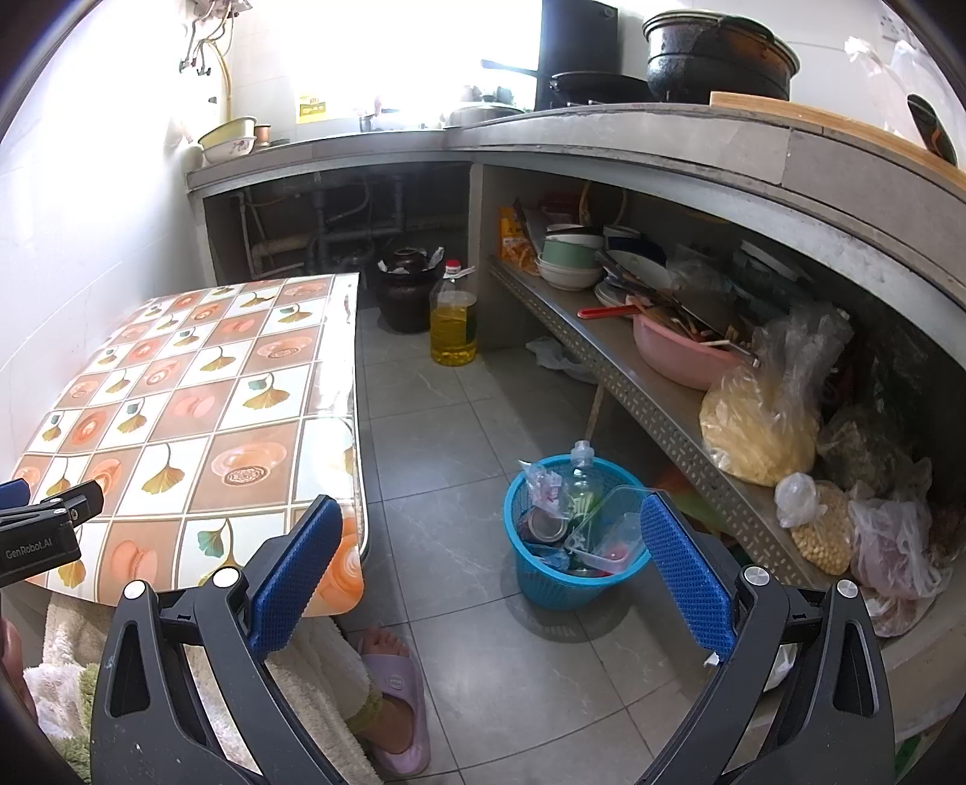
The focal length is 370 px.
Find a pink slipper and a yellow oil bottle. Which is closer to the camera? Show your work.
Pink slipper: pixel (397, 677), depth ≈ 41.1 cm
Yellow oil bottle: pixel (451, 301), depth ≈ 112.1 cm
Comparison: 41.1 < 112.1
Closer to the camera: pink slipper
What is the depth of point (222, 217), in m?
1.030
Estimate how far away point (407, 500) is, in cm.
77.8
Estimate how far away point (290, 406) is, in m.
0.308
